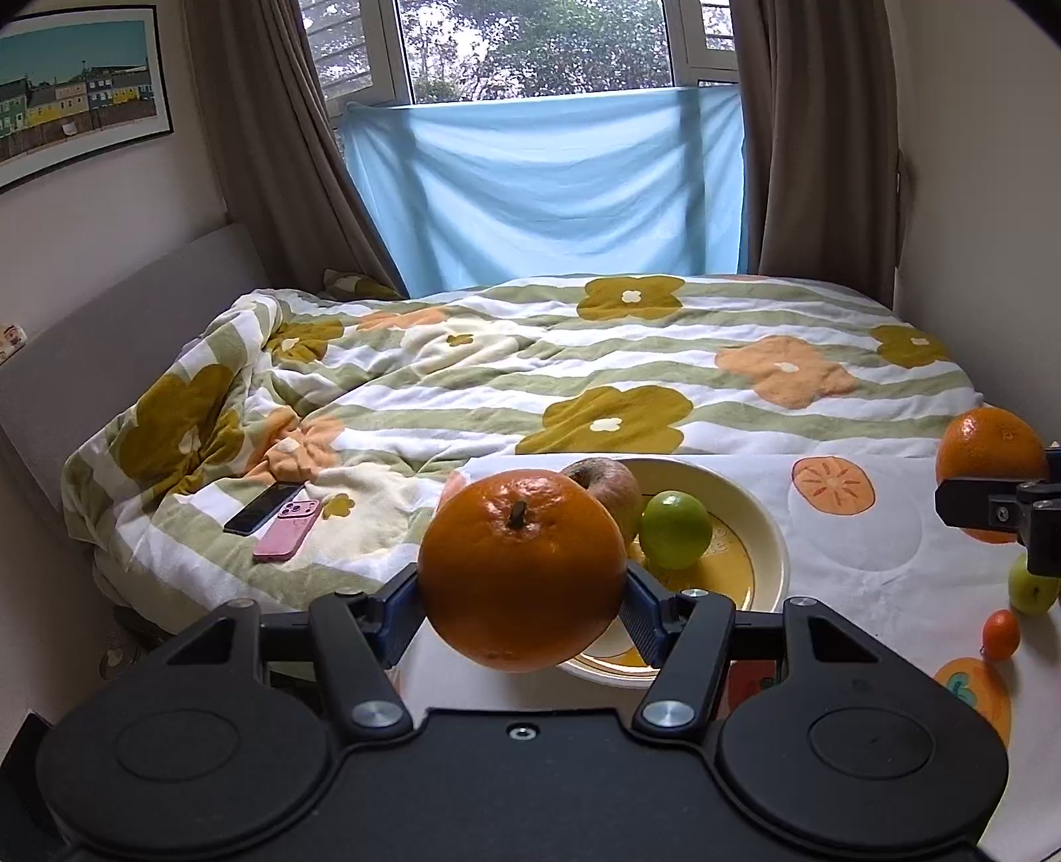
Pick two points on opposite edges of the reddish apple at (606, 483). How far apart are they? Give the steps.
Real size ~ 5.8 cm
Edge pixels: (584, 459), (639, 519)
Size in pixels = sqrt((639 - 584)**2 + (519 - 459)**2) = 81 px
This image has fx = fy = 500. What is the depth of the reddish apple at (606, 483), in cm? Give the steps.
Distance from the camera = focal length * real size / size in pixels = 500 * 5.8 / 81 = 35.8 cm
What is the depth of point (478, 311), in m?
1.23
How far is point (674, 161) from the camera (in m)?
1.34
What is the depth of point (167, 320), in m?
1.03
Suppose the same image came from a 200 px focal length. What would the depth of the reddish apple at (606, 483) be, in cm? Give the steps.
Distance from the camera = focal length * real size / size in pixels = 200 * 5.8 / 81 = 14.3 cm
